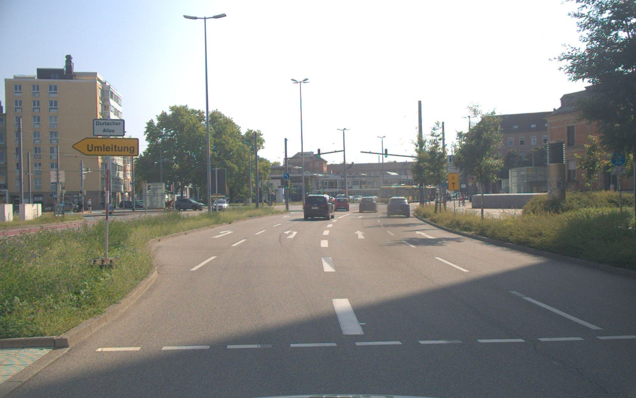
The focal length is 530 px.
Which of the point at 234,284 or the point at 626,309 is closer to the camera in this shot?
the point at 626,309

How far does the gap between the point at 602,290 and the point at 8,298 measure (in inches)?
356

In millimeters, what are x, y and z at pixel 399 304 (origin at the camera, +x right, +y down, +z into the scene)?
(1124, 1524, 7880)

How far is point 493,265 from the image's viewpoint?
491 inches

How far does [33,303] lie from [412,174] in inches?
1683

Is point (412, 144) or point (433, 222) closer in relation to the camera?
point (433, 222)

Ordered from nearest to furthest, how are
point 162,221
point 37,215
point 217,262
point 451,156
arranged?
point 217,262 < point 162,221 < point 451,156 < point 37,215

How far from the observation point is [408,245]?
711 inches

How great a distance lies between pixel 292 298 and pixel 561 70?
8.08m

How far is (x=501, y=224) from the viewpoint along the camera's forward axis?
19.2 meters

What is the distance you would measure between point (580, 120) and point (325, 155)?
141ft

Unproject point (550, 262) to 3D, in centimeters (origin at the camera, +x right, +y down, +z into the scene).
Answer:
(548, 154, 1292)

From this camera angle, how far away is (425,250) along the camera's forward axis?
53.1ft

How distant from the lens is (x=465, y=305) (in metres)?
7.81

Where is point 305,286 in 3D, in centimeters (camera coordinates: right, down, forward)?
(-31, 154, 953)

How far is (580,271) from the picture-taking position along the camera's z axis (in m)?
11.4

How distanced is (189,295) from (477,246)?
451 inches

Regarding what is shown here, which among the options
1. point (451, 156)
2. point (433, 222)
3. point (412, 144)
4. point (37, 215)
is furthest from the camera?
point (412, 144)

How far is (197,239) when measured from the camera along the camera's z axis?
20130 millimetres

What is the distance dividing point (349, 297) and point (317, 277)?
2.23 metres

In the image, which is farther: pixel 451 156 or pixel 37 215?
pixel 37 215

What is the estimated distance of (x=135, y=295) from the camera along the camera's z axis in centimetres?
806

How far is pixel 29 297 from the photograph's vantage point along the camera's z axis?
23.6 ft
